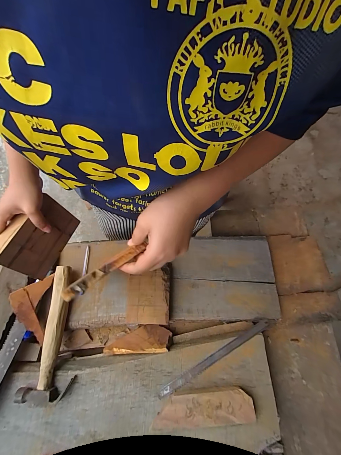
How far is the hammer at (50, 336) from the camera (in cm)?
50.7
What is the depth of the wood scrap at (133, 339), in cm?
52.2
